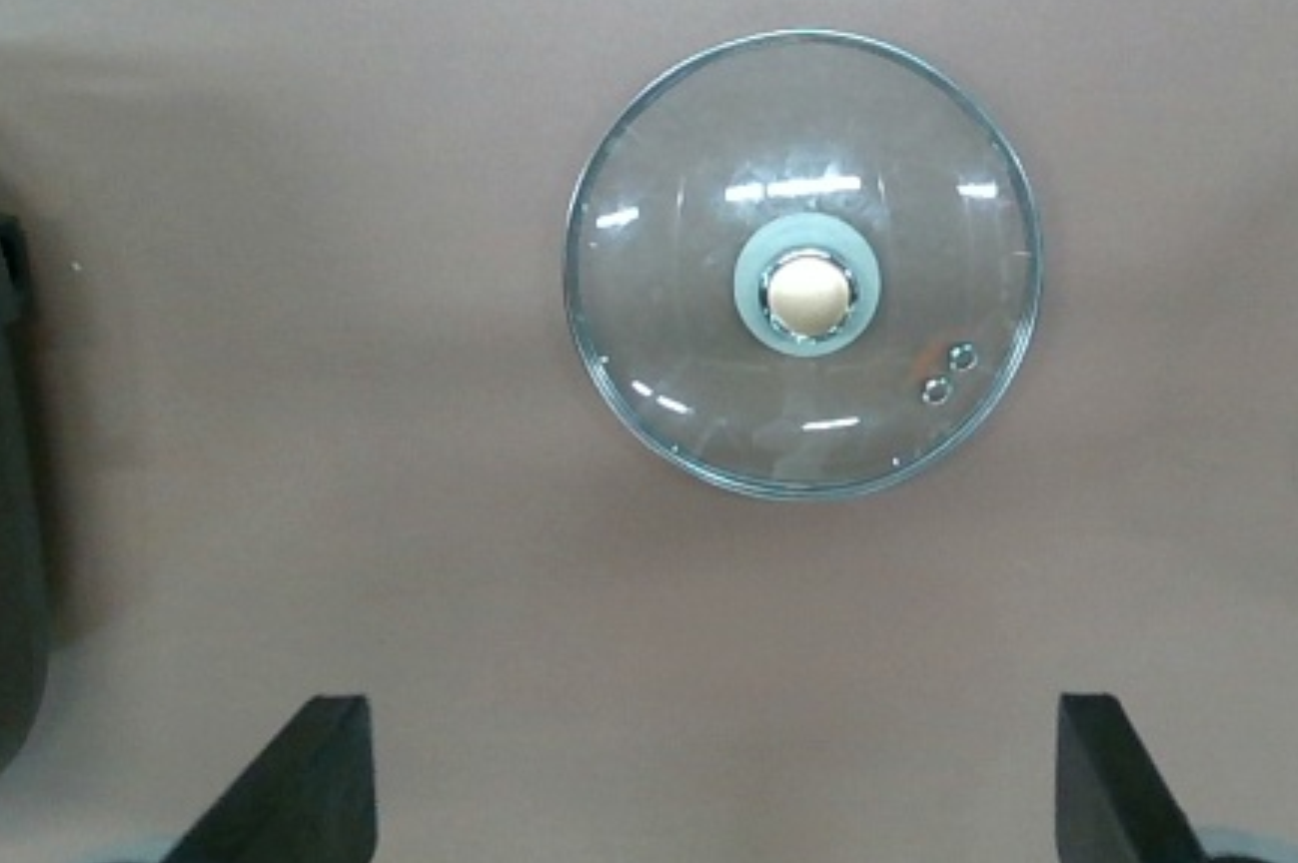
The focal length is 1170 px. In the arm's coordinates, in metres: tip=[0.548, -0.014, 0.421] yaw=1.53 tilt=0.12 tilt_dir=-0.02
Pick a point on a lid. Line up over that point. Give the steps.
Lid: at (807, 271)
Where the gripper would land: (767, 238)
Offset right in the picture ≈ 0.018 m
Offset up in the picture ≈ -0.010 m
Picture right, in the arm's axes = (cos(yaw), sin(yaw)) = (cos(1.53), sin(1.53)) = (0.041, 0.999)
Picture up, in the arm's axes = (-sin(yaw), cos(yaw)) = (-0.999, 0.041)
Move = offset right · picture right + offset up · picture up = 0.018 · (0.041, 0.999) + (-0.010) · (-0.999, 0.041) = (0.011, 0.018) m
Target = tip + move = (0.548, -0.014) + (0.011, 0.018) = (0.559, 0.004) m
Distance to move = √(0.011² + 0.018²) = 0.021 m
Lined up before the move (within 0.02 m)? 0.021 ≥ 0.02, so no
